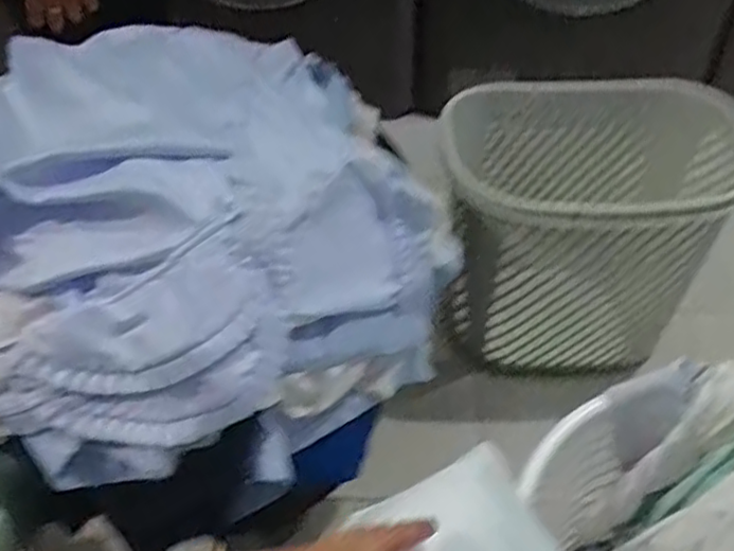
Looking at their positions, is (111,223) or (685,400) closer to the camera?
(111,223)

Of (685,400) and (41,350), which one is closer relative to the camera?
(41,350)

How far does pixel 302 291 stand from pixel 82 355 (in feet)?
0.634

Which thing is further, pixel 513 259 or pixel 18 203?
pixel 513 259

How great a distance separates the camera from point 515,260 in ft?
3.433

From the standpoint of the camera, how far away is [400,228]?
28.78 inches

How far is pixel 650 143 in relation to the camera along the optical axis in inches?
47.63

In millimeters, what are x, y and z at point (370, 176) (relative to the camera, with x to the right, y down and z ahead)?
(3, -98, 722)

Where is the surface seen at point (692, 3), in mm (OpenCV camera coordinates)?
(699, -584, 1540)

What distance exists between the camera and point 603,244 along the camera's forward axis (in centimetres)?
100.1

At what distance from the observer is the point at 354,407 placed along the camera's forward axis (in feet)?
2.450

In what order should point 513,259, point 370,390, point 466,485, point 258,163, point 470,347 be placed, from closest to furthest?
point 466,485
point 258,163
point 370,390
point 513,259
point 470,347

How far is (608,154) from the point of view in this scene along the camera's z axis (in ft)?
4.018

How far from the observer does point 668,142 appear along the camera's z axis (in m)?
1.205

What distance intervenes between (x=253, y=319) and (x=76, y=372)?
0.492 feet

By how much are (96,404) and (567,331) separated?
2.571ft

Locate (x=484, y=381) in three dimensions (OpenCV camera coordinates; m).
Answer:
(0.202, 0.183, 1.224)

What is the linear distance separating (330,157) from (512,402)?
704 millimetres

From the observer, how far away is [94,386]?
613 mm

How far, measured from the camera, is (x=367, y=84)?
5.575ft

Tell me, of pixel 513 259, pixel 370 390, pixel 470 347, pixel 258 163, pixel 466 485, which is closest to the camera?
pixel 466 485

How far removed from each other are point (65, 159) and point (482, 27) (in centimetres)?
120.5

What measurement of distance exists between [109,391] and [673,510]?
0.654 meters
